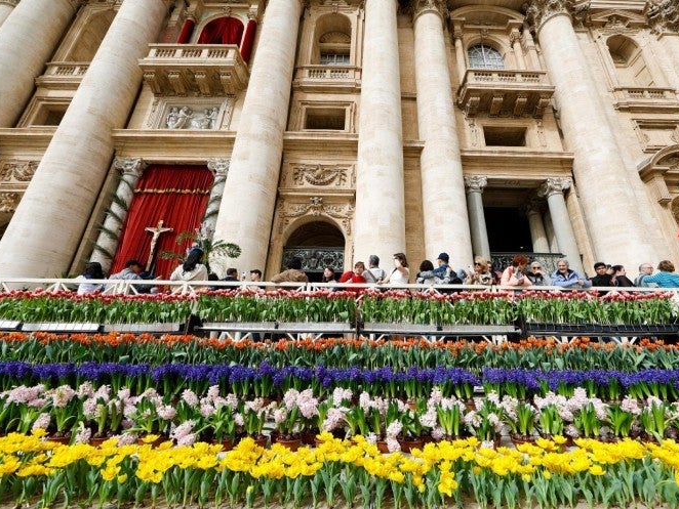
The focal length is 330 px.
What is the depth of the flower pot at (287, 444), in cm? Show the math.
Edges: (276, 441), (300, 444)
Physical size ≈ 19.3 cm
Size in pixels = √((300 - 276)² + (444 - 441)²) = 24 px
Depth = focal length × physical size / size in pixels = 330 × 19.3 / 24 = 265.4 cm
